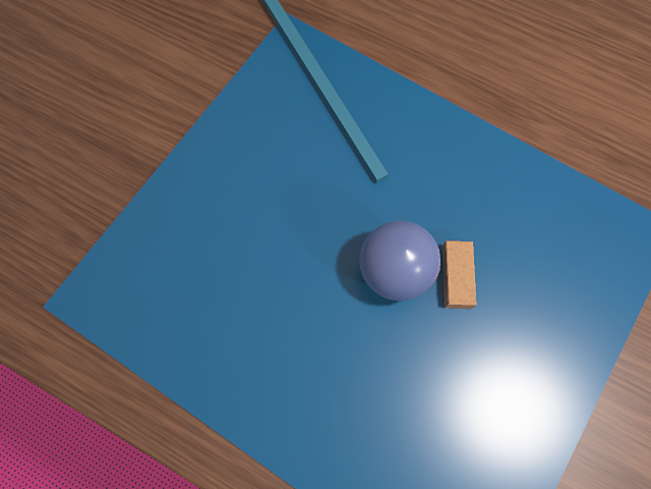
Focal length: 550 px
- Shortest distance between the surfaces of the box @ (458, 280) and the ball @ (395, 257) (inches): 0.5 in
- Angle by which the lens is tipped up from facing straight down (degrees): 18°
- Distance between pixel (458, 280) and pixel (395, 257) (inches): 3.0 in
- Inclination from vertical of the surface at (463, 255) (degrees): 90°
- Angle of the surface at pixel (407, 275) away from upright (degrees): 52°
